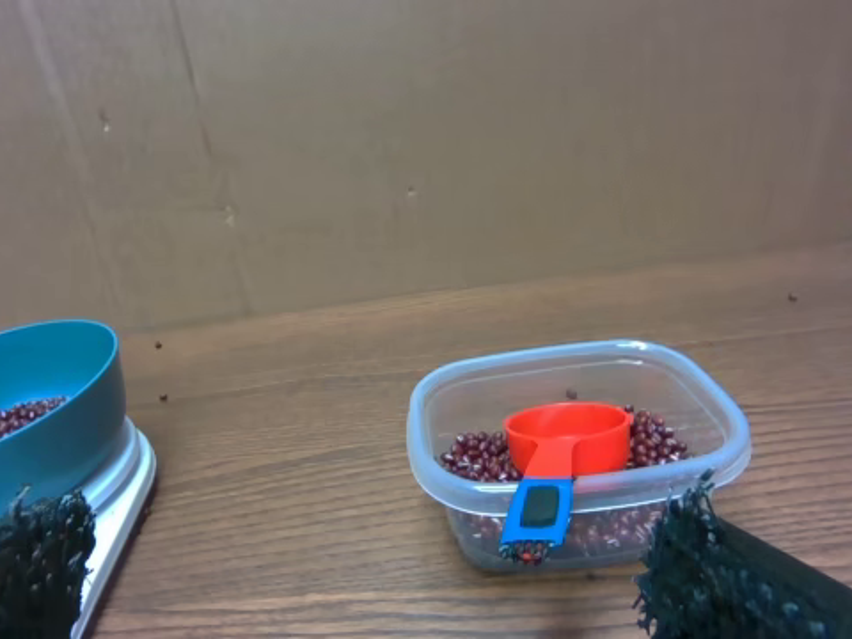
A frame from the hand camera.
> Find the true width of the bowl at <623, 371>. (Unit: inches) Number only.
5.9
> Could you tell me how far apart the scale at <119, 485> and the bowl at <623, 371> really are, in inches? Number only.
12.4
